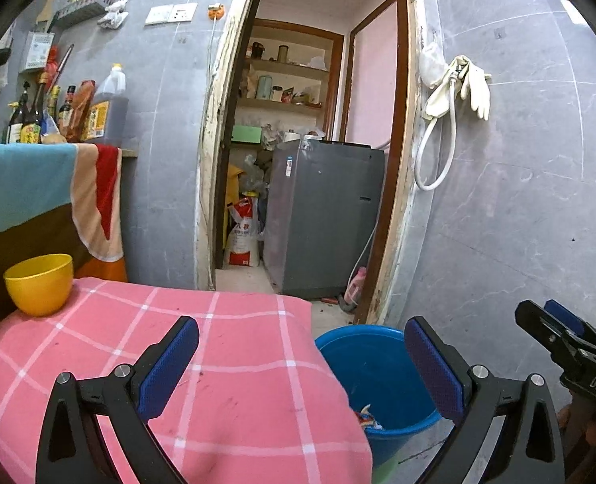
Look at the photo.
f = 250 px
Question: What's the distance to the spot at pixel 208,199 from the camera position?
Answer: 705 millimetres

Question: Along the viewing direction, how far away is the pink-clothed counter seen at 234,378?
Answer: 220 millimetres

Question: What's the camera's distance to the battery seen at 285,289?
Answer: I can't find the battery in this picture.

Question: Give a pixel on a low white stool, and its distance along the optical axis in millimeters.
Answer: The camera can't see the low white stool from here.

